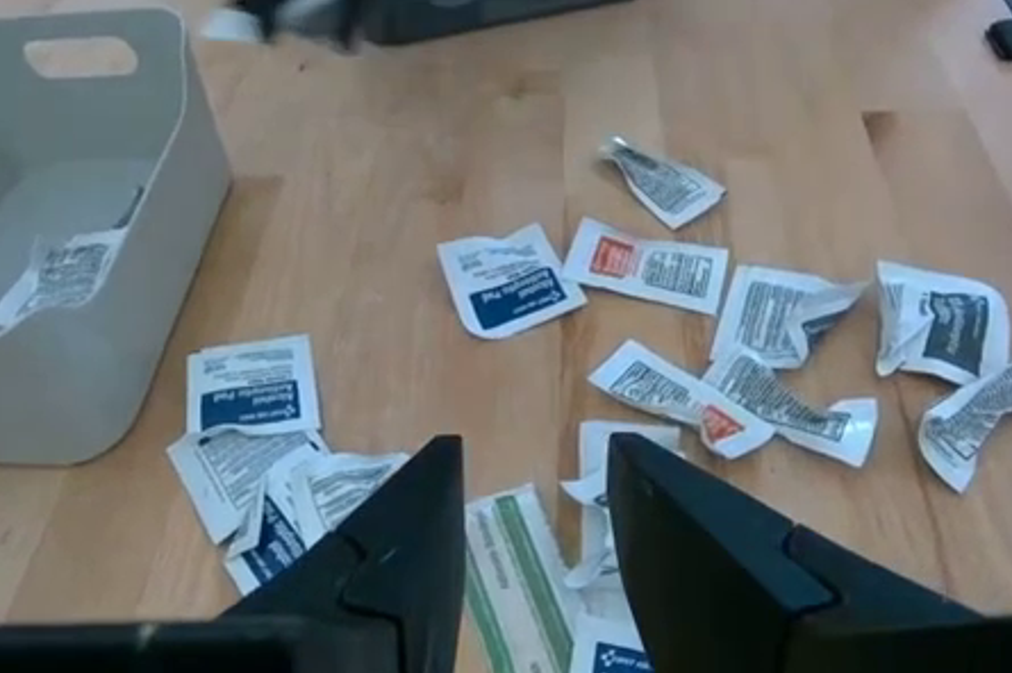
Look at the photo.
When handing tools across in bottom-to-top image order, which of the white printed packet at (x=512, y=292) or the green-striped strip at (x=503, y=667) passes over last?
=> the white printed packet
Viewed upside down, would the white printed packet at (x=512, y=292) look lower in the photo than the green-striped strip?
=> yes
